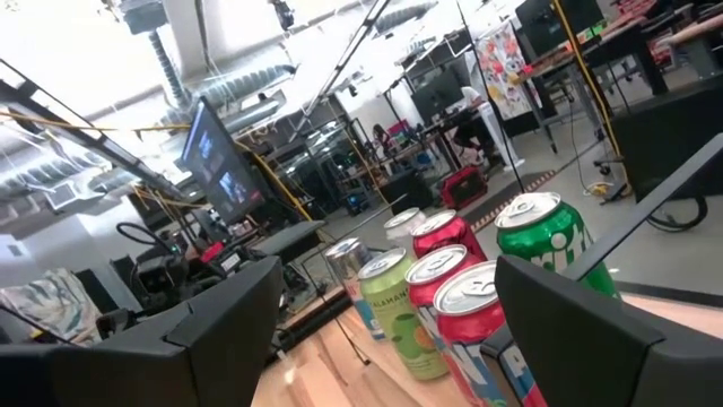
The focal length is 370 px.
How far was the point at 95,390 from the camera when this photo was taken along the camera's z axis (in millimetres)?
41

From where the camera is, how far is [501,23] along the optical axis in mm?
3964

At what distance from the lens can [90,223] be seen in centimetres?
429.1

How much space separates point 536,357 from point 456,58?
4.940 m

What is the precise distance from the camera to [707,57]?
169.9cm

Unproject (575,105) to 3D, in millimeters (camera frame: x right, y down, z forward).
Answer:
(2209, -1023, 3696)

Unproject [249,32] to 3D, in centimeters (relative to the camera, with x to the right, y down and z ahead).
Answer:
(-116.1, -183.5, 383.9)

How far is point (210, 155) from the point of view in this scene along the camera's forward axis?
124.3 centimetres

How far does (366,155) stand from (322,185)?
74.2 cm

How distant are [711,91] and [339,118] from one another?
158.47 inches

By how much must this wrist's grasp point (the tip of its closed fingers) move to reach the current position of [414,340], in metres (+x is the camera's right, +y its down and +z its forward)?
(0.042, 0.110, 0.238)

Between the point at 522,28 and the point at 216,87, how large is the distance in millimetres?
3197

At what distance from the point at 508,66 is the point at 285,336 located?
405.9 cm

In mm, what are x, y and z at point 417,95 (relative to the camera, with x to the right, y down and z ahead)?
(738, -1395, 4615)

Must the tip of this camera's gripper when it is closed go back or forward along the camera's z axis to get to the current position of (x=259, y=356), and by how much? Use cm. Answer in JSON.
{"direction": "back", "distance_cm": 2.2}

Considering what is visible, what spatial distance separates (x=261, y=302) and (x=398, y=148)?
4991 mm

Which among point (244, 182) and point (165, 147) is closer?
point (244, 182)

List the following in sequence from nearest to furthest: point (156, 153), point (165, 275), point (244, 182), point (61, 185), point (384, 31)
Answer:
point (165, 275) → point (244, 182) → point (61, 185) → point (156, 153) → point (384, 31)

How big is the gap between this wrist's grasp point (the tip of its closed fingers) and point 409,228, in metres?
0.377

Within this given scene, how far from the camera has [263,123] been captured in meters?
5.090

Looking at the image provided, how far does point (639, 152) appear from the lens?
1863mm

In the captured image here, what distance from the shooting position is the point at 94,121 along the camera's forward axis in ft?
12.754

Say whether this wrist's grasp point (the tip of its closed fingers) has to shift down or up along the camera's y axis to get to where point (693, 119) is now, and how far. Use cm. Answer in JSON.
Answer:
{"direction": "up", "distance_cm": 41.3}

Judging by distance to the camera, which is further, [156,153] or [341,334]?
[156,153]

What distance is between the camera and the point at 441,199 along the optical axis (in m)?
4.340

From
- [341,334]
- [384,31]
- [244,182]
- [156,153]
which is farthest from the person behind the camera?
[384,31]
